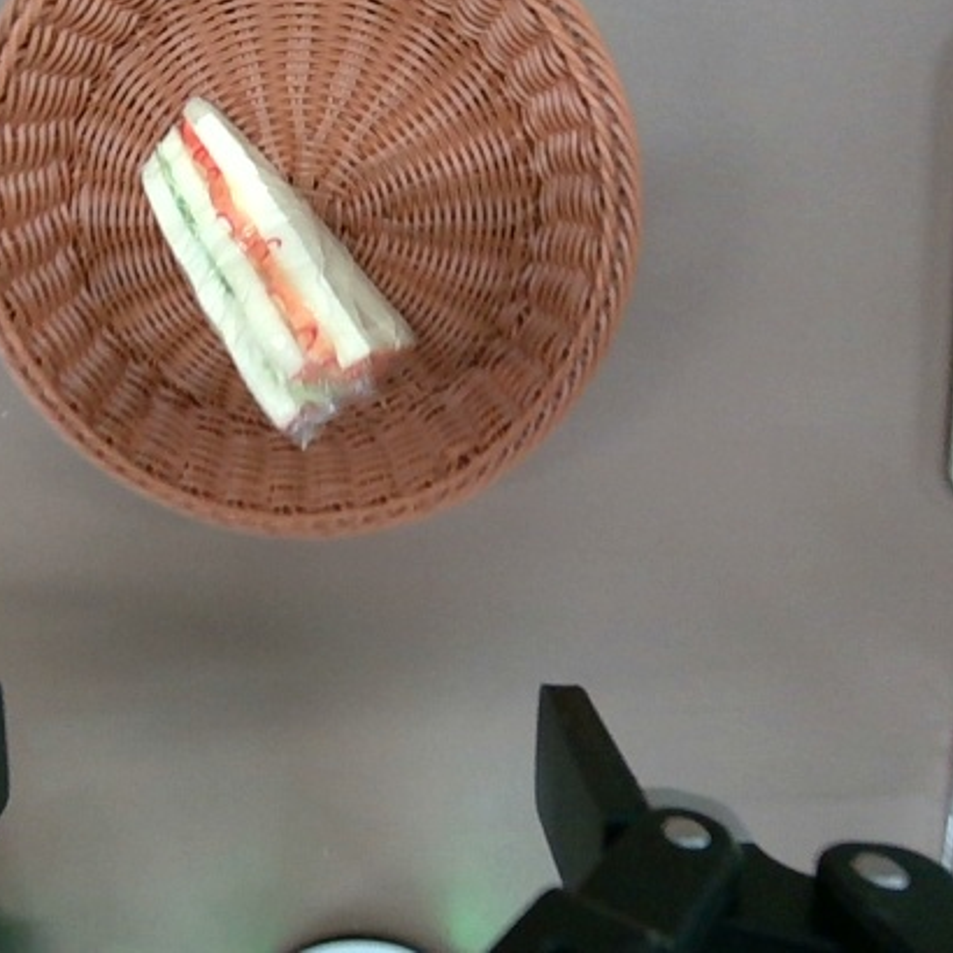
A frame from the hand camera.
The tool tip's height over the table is 308 millimetres.
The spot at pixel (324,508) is 50 millimetres above the table.
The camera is 439 millimetres above the table.
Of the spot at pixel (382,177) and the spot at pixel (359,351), the spot at pixel (382,177) is lower.
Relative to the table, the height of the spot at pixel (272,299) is 106 millimetres.
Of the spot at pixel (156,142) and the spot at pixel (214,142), the spot at pixel (156,142) is lower.
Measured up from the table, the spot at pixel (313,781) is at 0 millimetres.
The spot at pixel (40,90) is 40 millimetres above the table.
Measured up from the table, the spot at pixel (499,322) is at 16 millimetres.
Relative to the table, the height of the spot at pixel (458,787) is 0 millimetres.
